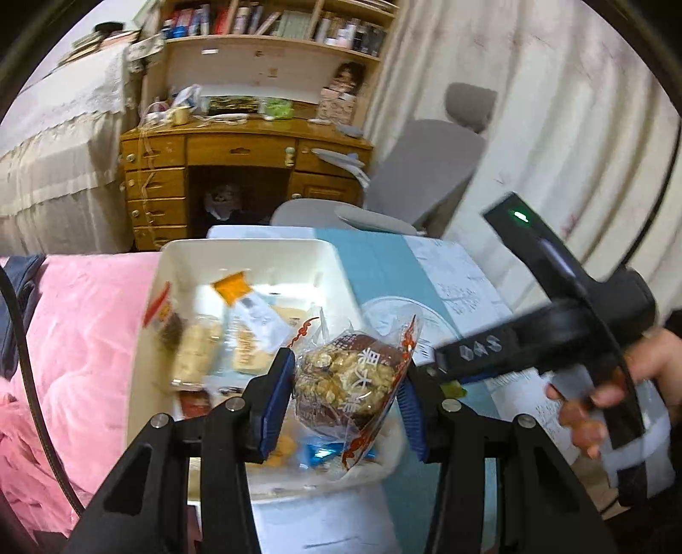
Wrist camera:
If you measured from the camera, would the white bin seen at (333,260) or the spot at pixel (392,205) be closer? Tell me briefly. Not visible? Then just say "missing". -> Closer: the white bin seen at (333,260)
